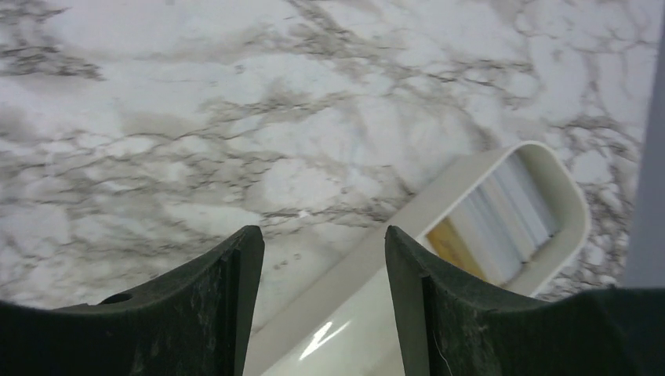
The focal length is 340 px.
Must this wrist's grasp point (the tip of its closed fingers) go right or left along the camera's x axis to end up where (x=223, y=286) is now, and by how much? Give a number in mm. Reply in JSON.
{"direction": "left", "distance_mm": 26}

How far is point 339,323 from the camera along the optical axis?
0.982 feet

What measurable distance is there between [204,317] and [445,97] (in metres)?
0.311

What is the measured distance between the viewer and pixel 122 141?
0.858 ft

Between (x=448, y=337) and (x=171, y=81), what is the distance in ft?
0.925

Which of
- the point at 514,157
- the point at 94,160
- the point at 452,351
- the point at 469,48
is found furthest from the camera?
the point at 469,48

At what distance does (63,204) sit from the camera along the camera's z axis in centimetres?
25.1

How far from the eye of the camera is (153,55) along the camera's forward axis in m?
0.268

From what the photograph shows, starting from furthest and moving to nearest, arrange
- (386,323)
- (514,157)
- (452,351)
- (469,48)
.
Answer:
(469,48) > (386,323) > (514,157) > (452,351)

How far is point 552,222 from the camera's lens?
0.291 metres

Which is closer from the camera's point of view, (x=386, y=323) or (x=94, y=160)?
(x=94, y=160)

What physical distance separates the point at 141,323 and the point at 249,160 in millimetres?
236

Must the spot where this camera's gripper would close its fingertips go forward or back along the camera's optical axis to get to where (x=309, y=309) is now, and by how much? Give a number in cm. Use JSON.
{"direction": "forward", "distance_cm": 10.6}

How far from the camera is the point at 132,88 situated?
264 mm

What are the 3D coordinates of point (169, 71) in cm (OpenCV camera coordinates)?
(-13.2, -9.5, 27.1)

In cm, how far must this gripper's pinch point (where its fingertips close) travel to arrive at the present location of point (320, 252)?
15.3

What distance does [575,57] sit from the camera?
37.4cm

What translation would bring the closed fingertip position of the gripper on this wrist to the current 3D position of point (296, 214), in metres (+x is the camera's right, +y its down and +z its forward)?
(-0.027, 0.002, 0.145)

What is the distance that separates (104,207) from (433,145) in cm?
28.5

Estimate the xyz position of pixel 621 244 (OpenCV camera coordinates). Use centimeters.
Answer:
(32.8, 6.3, 38.4)

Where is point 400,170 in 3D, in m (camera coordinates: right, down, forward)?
(0.062, -0.019, 0.318)

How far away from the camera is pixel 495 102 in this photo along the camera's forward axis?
13.63 inches

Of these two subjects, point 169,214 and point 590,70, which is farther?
point 590,70

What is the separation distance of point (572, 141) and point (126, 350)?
43.9 cm

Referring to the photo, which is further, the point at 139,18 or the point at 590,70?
the point at 590,70

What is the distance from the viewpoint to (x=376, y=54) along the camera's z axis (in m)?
0.315

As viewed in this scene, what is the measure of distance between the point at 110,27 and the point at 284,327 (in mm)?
268
